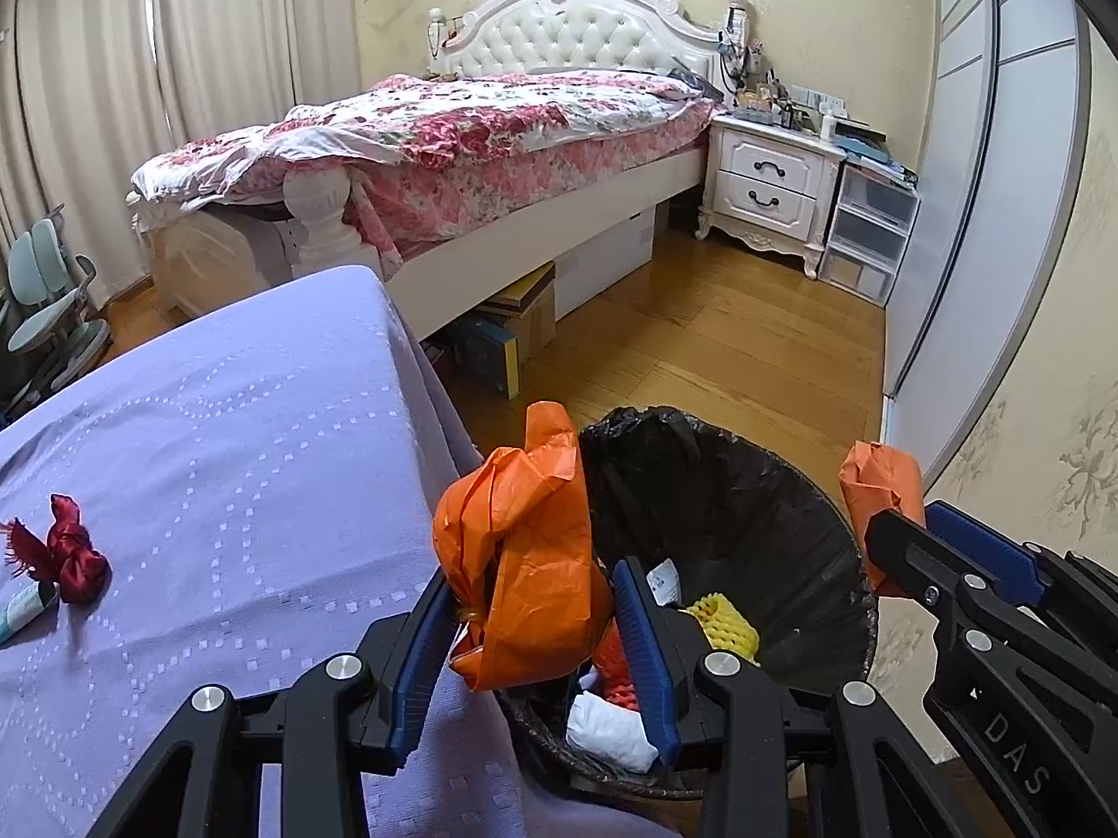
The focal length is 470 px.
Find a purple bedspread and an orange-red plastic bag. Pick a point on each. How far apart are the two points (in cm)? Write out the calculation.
Purple bedspread: at (257, 468), depth ≈ 17.4 cm
Orange-red plastic bag: at (523, 503), depth ≈ 10.0 cm
Offset in the image plane ≈ 11.3 cm
Depth offset = 17.4 - 10.0 = 7.4 cm
Distance = √(offset in the image plane² + depth offset²) = √(11.3² + 7.4²) = 13.5 cm
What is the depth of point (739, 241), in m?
1.737
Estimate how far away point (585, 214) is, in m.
1.082
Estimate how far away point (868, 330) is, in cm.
131.0
